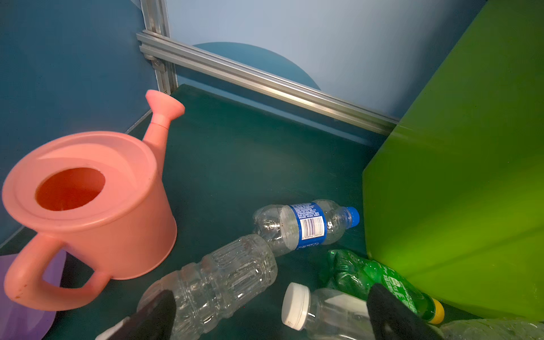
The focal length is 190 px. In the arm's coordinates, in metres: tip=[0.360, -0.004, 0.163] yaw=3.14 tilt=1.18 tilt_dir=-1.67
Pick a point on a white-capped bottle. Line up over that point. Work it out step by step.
White-capped bottle: pixel (323, 314)
Spot straight below the gripper: (234, 329)
Offset right in the picture: about 0.082 m
Offset up in the picture: about 0.007 m
Picture right, in the arm's axes = (cos(yaw), sin(yaw)) = (cos(3.14), sin(3.14)) = (-1.000, 0.002)
Picture up, in the arm's axes = (-sin(yaw), cos(yaw)) = (-0.002, -1.000)
Move = offset right * picture right + offset up * picture up = 0.082 * (-1.000, 0.002) + 0.007 * (-0.002, -1.000) = (-0.082, -0.007) m
Goal = tip + move = (0.360, -0.004) + (-0.082, -0.007) = (0.278, -0.011) m
Length of the move = sqrt((-0.082)^2 + (-0.007)^2) = 0.082 m
Lined up to begin with (within 0.02 m)? 0.082 >= 0.02, so no
